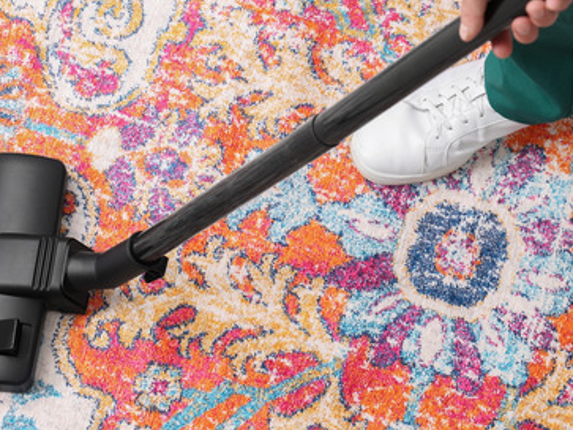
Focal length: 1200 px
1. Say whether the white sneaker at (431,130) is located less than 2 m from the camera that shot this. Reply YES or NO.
YES
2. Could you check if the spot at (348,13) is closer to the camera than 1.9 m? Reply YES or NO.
YES
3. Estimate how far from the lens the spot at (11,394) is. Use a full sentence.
Seen from the camera, the spot at (11,394) lies at a depth of 1.33 m.
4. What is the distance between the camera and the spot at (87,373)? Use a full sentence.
Along the camera's viewing axis, the spot at (87,373) is 1.35 m out.
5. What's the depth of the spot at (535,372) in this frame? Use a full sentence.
The camera sees the spot at (535,372) at a depth of 1.38 m.
